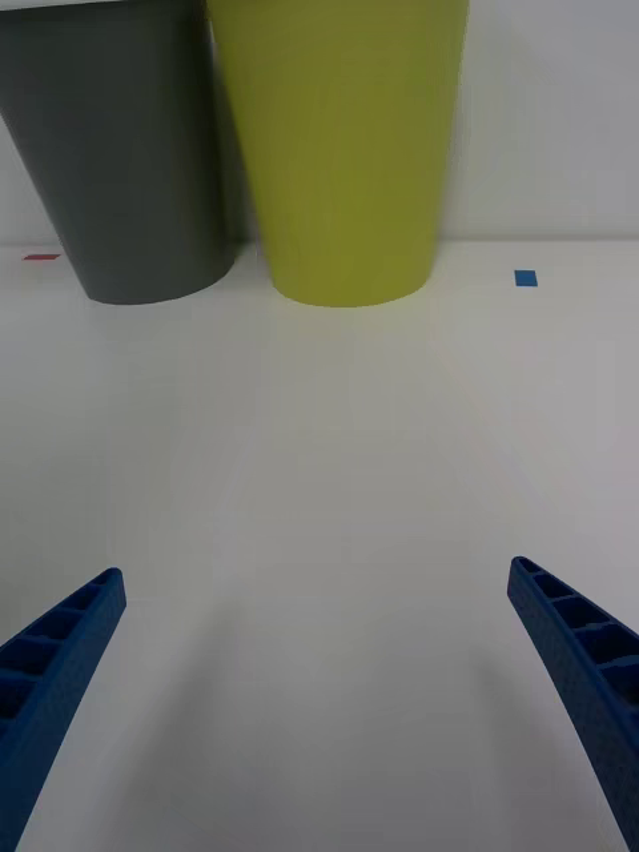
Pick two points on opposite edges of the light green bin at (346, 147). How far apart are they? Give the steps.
Actual span ≈ 16.5 cm
Edges: (241, 153), (449, 153)
Span in pixels = 449 − 241 = 208 px
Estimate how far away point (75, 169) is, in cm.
44.8
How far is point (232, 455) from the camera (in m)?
0.334
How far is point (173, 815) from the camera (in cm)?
18.8
